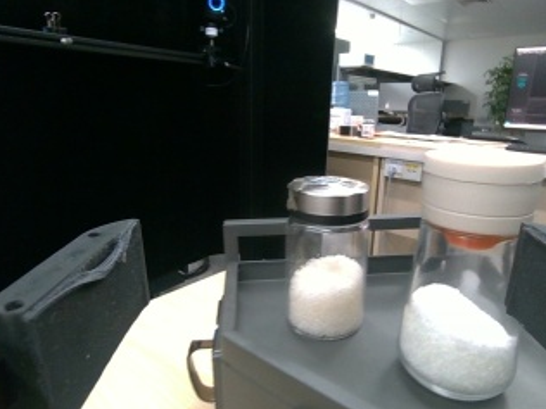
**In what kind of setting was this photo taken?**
An indoor office or laboratory workspace

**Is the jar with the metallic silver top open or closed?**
The jar is closed.

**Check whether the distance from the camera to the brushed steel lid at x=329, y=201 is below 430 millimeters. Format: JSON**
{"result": true}

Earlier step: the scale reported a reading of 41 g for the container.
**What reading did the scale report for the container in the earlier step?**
41 g

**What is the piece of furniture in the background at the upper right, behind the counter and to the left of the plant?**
An office chair

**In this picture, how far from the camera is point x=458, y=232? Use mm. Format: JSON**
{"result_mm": 171}

